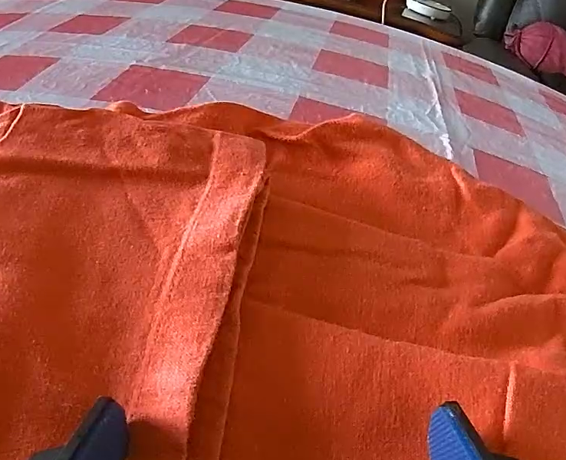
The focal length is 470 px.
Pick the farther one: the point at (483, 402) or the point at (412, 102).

the point at (412, 102)

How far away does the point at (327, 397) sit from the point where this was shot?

12.3 cm

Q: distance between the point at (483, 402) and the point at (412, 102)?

24.4 cm

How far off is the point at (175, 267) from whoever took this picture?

14.6 cm

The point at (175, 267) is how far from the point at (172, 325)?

2.2 cm

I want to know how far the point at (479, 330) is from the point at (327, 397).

6.1 cm

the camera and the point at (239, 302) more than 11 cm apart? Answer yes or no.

yes

